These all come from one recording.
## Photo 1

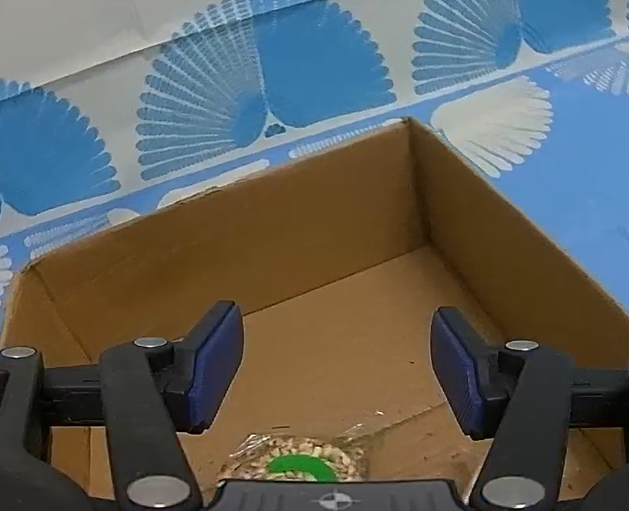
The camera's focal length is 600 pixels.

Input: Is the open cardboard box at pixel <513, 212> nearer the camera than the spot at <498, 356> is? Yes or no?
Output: no
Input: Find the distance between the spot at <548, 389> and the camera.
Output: Roughly 8.2 cm.
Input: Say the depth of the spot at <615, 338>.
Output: About 21.5 cm.
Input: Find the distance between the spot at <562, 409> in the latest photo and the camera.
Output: About 7.6 cm from the camera.
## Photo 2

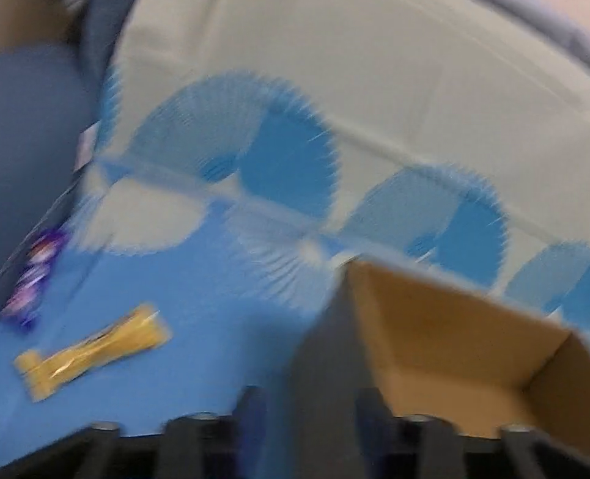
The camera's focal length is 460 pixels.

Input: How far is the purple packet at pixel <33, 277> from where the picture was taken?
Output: That's 35.4 cm.
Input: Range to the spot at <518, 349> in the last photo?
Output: Maybe 41.9 cm.
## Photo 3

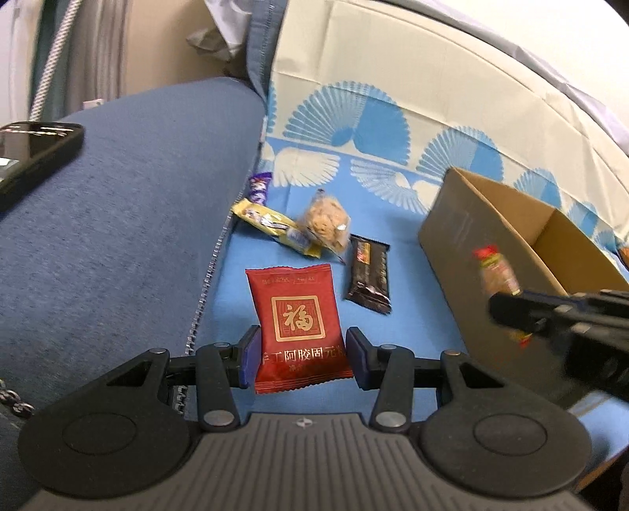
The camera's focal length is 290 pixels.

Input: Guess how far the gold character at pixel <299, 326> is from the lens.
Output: The camera is 15.5 cm from the gold character at pixel <299, 326>.
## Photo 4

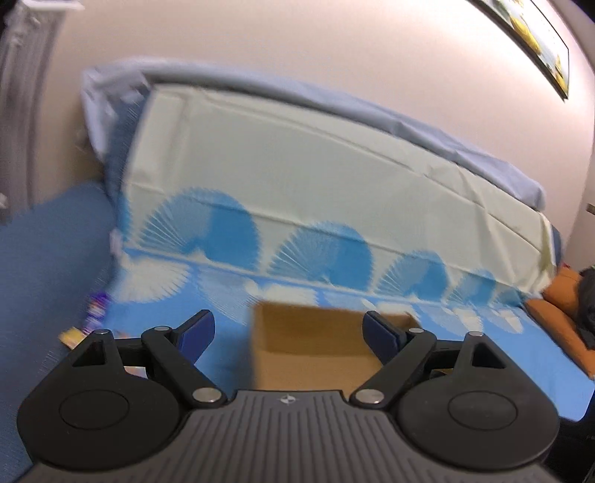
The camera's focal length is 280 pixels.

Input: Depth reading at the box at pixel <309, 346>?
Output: 43.5 cm, roughly.
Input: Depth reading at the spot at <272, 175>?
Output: 59.0 cm from the camera.
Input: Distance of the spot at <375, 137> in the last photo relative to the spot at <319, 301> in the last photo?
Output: About 42.6 cm apart.
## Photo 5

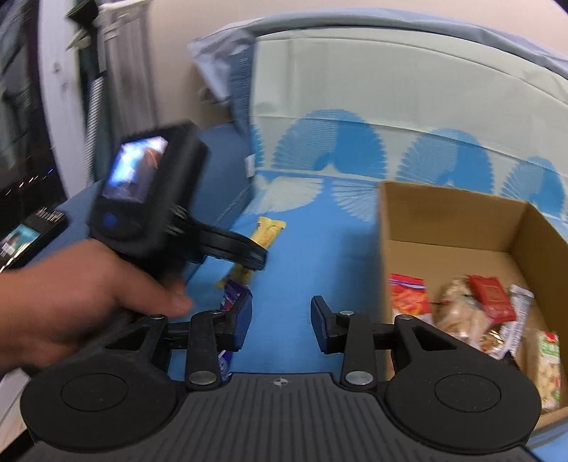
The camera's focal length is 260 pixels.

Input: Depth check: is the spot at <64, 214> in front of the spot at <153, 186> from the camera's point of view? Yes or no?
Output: no
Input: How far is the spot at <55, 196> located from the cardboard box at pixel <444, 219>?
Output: Somewhere around 122.8 cm.
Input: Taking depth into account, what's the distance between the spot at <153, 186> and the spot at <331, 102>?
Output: approx 54.3 cm
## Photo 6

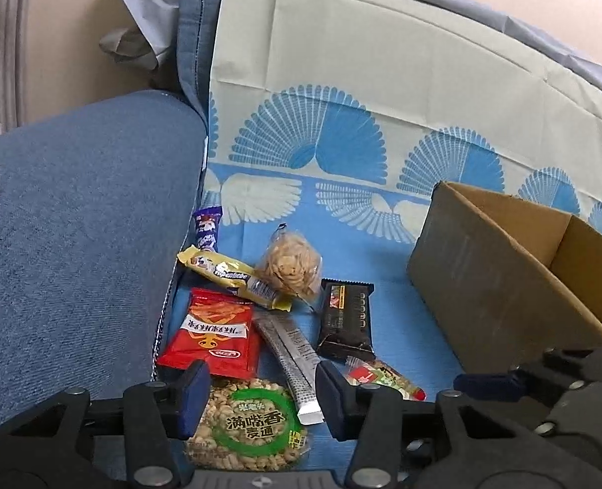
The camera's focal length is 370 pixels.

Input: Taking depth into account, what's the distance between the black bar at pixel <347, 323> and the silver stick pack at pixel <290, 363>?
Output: Close to 8.7 cm.
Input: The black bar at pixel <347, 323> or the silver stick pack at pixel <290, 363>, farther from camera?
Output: Probably the black bar.
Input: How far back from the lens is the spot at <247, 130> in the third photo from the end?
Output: The camera is 55.8 cm from the spot at <247, 130> in the third photo from the end.
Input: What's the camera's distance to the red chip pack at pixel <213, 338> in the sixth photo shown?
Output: 27.5 cm from the camera.
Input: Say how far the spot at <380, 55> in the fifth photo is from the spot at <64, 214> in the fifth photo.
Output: Around 67.8 cm.
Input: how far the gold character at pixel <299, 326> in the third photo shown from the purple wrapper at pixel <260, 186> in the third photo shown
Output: Roughly 30.9 cm in a straight line.
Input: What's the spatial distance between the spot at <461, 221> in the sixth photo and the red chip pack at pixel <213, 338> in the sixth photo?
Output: That's roughly 26.8 cm.
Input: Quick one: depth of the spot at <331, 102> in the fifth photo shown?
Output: I'd say 55.4 cm.
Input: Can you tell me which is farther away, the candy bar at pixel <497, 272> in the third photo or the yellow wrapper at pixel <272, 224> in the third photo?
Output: It would be the yellow wrapper.
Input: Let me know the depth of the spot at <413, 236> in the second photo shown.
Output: Looks like 63.5 cm.
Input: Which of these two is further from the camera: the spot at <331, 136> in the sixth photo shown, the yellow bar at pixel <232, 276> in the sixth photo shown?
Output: Looks like the spot at <331, 136> in the sixth photo shown.
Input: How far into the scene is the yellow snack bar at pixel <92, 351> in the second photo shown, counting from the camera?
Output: I'd estimate 31.5 cm.
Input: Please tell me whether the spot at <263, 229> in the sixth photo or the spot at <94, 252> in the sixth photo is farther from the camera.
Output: The spot at <263, 229> in the sixth photo is deeper.
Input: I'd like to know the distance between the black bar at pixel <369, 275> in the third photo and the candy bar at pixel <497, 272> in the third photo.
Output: About 18.1 cm apart.
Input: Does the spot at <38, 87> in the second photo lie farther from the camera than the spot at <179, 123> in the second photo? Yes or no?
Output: no
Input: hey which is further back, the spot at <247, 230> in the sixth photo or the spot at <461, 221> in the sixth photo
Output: The spot at <247, 230> in the sixth photo sits farther back.
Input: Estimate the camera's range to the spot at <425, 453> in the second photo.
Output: Maybe 8.1 cm.
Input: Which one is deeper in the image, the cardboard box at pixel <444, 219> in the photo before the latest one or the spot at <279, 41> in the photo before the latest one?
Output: The more distant is the spot at <279, 41> in the photo before the latest one.
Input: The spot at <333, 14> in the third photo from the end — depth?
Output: Approximately 58.4 cm.
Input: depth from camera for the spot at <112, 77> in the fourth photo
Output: Looks like 47.8 cm.
